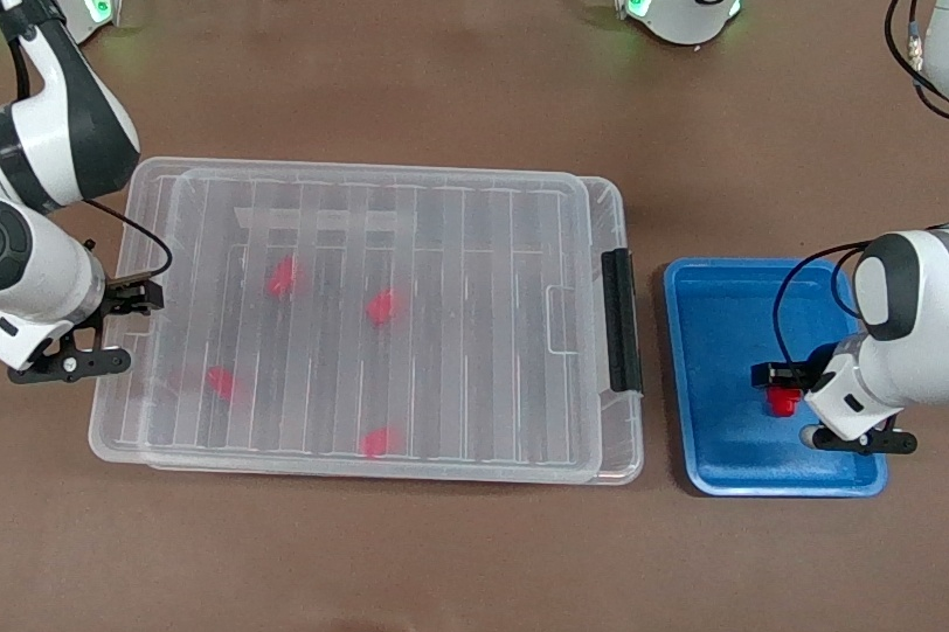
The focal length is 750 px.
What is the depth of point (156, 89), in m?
1.279
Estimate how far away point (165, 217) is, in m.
0.984
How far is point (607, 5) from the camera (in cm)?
132.0
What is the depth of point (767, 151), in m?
1.216
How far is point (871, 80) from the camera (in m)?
1.259
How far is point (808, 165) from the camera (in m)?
1.201
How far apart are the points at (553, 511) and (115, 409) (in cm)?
59.1
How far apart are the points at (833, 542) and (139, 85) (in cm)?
124.8
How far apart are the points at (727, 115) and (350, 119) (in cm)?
61.9
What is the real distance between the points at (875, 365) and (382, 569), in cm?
63.3
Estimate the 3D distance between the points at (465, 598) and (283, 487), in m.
0.284
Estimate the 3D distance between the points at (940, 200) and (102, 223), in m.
1.316
